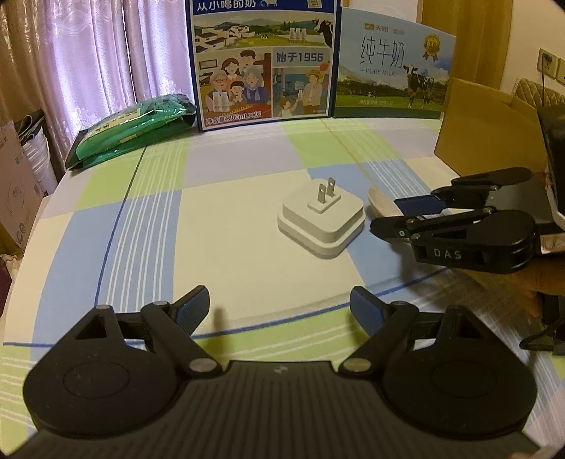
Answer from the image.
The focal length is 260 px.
Q1. What's the length of the vector from the point at (278, 70) to the point at (446, 301)? I need it in m. Number only.
A1. 0.368

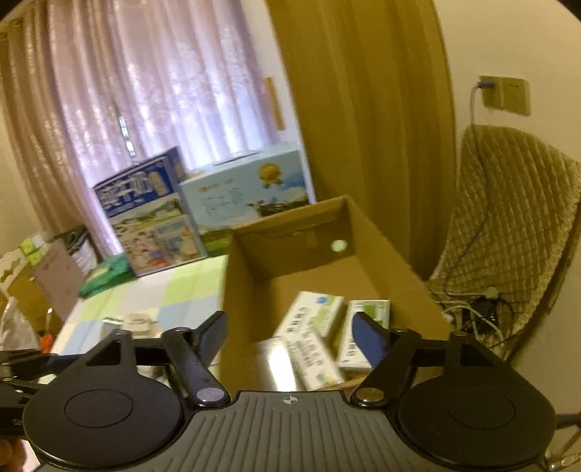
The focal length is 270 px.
Q2. What's the length of the vector from the point at (197, 315) to the point at (80, 263)? I need it in m. Number only.
A2. 1.336

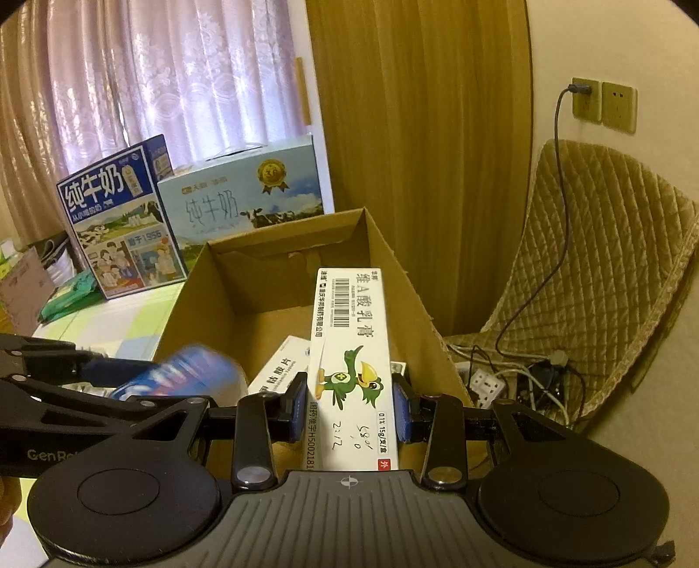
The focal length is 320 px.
Q3. What's the length of the vector from the point at (448, 167) to the point at (233, 71)? I need it in m. Number only.
A3. 1.069

